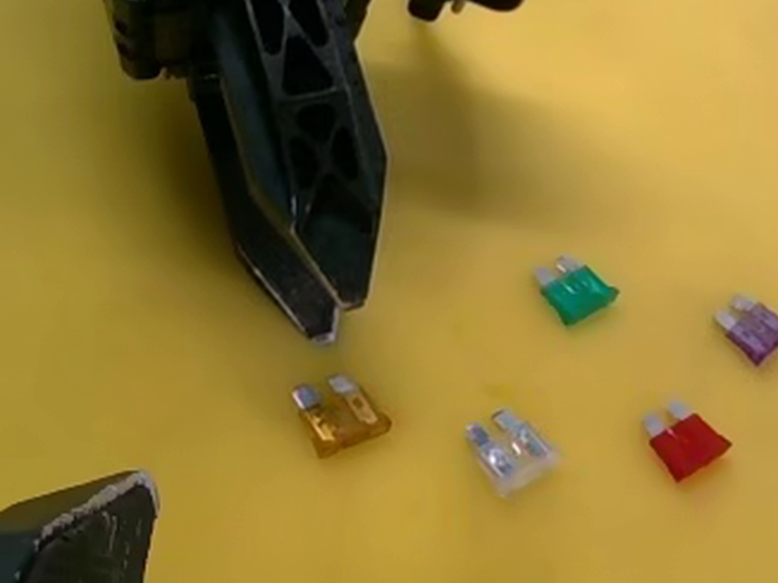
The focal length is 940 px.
Reading the scene left to right like a line of text, which comes first, the small amber fuse seen at column 342, row 419 or the red fuse seen at column 688, row 445?
The small amber fuse.
Dragging the red fuse seen at column 688, row 445 to the left in the image: toward the centre or away from the centre?
Toward the centre.
